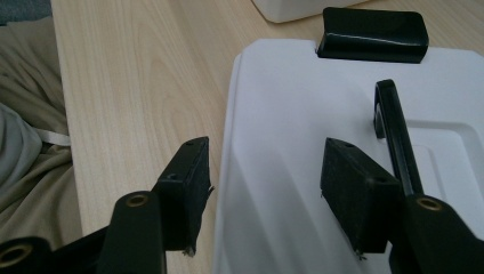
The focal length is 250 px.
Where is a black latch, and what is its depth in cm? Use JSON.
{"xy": [372, 34], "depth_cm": 15.7}
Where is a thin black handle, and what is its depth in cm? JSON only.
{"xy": [393, 130], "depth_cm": 10.0}
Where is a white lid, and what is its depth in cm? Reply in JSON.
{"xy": [320, 114], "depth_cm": 14.5}
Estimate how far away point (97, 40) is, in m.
0.202
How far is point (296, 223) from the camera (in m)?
0.120
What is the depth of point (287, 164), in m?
0.132
